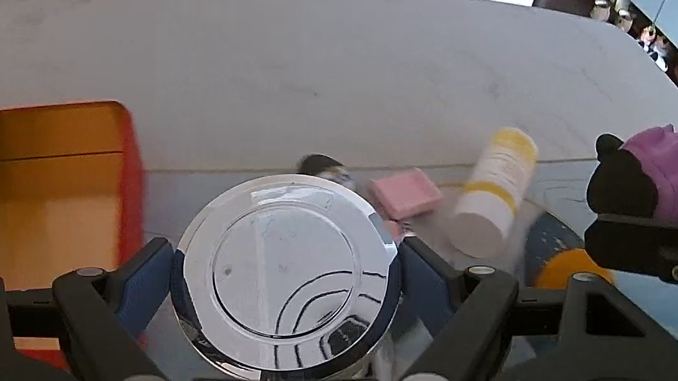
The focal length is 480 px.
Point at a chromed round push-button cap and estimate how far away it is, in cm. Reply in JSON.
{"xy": [287, 275], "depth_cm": 13.8}
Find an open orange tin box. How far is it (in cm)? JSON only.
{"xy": [2, 211], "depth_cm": 32.5}
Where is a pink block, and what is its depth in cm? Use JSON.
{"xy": [406, 195], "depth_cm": 34.3}
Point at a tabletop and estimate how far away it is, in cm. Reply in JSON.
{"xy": [290, 51], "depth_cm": 47.8}
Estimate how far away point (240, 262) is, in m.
0.142
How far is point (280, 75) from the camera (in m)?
0.449
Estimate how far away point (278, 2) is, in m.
0.547
